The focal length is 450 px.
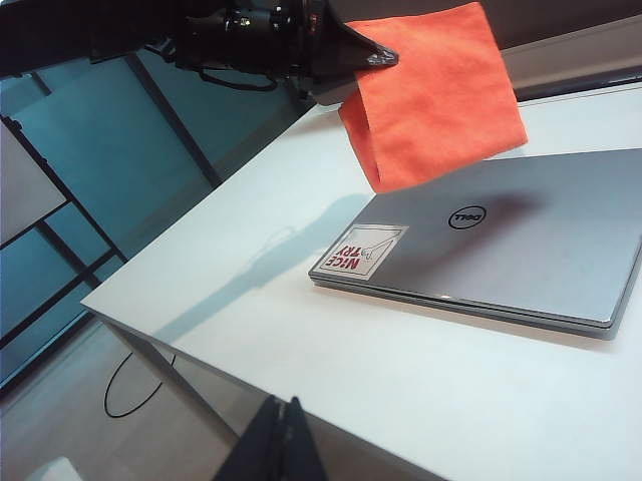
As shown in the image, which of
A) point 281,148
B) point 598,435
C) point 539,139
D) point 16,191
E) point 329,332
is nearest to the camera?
point 598,435

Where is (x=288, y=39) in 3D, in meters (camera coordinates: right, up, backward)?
(-0.034, 0.178, -0.409)

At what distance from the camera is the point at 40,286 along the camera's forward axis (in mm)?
2679

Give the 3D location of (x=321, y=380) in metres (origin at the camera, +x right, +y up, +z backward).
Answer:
(-0.005, -0.133, -0.429)

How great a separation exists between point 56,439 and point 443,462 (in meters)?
2.13

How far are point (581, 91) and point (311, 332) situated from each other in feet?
1.69

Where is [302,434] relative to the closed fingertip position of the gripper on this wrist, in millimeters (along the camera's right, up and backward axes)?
(4, 1, 12)

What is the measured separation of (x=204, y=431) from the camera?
153.5 cm

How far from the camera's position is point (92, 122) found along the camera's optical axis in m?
2.85

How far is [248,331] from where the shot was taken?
552 mm

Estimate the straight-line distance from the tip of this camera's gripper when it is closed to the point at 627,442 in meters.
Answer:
0.27

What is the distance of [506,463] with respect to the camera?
0.29 metres

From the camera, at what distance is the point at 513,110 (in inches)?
16.85

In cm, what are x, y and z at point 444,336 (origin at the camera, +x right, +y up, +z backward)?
(10.4, -8.6, -40.2)

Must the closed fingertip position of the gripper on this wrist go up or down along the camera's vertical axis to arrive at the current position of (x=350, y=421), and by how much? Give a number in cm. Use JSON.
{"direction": "down", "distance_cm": 11.3}

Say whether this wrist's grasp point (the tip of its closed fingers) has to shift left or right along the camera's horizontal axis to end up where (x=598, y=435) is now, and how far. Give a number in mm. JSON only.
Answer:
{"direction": "right", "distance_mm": 176}

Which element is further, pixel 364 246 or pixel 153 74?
pixel 153 74

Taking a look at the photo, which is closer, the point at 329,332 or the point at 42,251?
the point at 329,332

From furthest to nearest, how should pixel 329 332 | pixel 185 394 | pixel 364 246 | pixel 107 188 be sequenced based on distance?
pixel 107 188
pixel 185 394
pixel 364 246
pixel 329 332

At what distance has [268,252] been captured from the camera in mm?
697

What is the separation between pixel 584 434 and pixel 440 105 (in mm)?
284

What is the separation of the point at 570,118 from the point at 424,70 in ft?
0.93

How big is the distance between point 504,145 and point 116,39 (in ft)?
1.15

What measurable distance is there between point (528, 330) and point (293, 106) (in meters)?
3.76

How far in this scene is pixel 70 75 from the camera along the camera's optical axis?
108.25 inches

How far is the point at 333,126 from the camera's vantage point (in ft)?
3.45

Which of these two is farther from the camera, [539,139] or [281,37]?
[539,139]
